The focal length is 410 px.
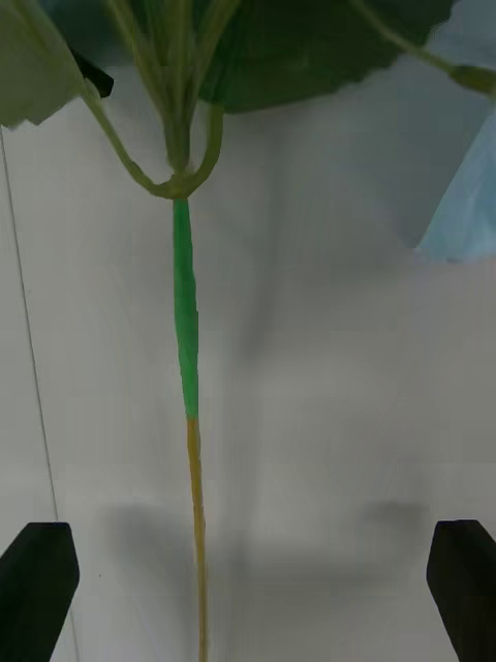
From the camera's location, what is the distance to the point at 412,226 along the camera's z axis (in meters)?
0.091

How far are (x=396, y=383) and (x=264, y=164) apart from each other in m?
0.062

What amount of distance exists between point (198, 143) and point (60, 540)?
96mm

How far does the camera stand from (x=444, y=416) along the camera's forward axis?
10.1 centimetres

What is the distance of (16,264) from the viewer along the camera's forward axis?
10.8 centimetres

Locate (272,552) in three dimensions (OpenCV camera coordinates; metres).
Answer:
(0.009, 0.065, 0.119)

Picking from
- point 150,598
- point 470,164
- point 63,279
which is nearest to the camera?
point 470,164

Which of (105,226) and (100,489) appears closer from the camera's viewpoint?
(105,226)

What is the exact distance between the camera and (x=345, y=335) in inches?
3.94

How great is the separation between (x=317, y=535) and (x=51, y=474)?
0.269ft

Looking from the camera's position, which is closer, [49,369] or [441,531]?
[441,531]

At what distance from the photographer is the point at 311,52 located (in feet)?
0.272

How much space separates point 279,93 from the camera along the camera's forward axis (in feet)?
0.284

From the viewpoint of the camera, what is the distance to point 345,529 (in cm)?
11.4

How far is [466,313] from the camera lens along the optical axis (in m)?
0.095

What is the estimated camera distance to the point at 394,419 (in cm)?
10.4

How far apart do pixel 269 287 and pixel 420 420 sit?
0.168 feet

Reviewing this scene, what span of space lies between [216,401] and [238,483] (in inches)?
1.00

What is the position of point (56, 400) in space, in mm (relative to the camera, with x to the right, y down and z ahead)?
(-54, 20, 117)

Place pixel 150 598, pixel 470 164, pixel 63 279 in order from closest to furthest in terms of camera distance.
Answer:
pixel 470 164, pixel 63 279, pixel 150 598

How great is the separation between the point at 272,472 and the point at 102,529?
58mm

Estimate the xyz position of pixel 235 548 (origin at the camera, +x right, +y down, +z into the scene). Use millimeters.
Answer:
(-2, 65, 121)
